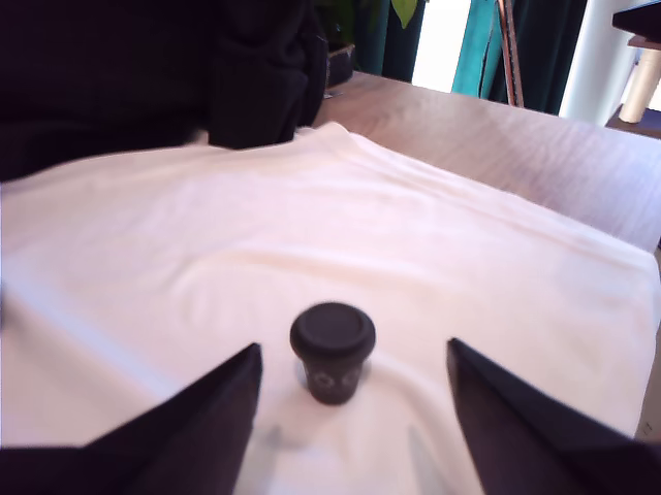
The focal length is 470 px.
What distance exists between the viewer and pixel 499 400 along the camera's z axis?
9.6 cm

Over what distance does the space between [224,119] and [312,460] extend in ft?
1.158

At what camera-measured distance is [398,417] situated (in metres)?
0.224

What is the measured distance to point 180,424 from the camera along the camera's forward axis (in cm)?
8.8

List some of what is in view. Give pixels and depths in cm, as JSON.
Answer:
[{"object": "capsule", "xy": [332, 352], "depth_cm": 19.8}]

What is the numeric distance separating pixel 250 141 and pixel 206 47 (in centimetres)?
9.4

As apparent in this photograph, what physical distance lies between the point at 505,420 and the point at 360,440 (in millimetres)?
133

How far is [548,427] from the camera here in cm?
8.3

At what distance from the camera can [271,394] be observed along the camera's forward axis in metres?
0.233

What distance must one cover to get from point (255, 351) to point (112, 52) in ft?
1.222

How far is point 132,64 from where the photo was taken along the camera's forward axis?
1.351 ft

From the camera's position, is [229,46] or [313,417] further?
[229,46]

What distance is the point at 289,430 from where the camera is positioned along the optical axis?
0.218m

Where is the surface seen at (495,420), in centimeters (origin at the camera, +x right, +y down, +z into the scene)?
(3.4, 3.7, 9.9)

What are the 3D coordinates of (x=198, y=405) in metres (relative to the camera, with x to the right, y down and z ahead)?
(-0.027, 0.032, 0.095)

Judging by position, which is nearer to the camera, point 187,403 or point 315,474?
point 187,403

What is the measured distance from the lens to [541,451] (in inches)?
3.19
